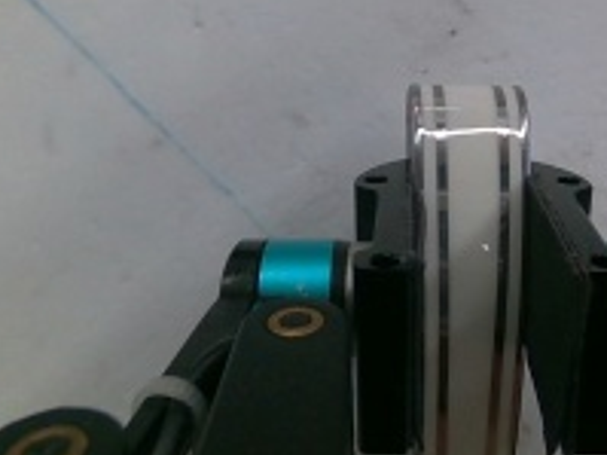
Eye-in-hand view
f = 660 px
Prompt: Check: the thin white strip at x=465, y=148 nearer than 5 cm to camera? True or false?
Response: False

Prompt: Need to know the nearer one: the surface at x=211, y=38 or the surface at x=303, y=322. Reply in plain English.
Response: Of the surface at x=211, y=38 and the surface at x=303, y=322, the lower depth value goes to the surface at x=303, y=322.

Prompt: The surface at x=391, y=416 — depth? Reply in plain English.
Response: The camera is separated from the surface at x=391, y=416 by 8.0 cm.

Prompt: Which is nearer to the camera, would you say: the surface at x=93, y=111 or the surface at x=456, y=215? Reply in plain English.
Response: The surface at x=93, y=111 and the surface at x=456, y=215 differ in depth, and the closer of them is the surface at x=456, y=215.

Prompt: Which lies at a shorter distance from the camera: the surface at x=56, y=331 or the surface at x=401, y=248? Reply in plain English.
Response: The nearer to the camera, of the surface at x=56, y=331 and the surface at x=401, y=248, is the surface at x=401, y=248.

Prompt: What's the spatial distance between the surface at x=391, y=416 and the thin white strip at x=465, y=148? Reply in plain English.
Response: A string stretched from the surface at x=391, y=416 to the thin white strip at x=465, y=148 would measure 3.5 cm.

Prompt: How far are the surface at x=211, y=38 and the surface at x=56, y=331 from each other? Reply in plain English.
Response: The surface at x=211, y=38 and the surface at x=56, y=331 sit about 6.2 cm from each other.

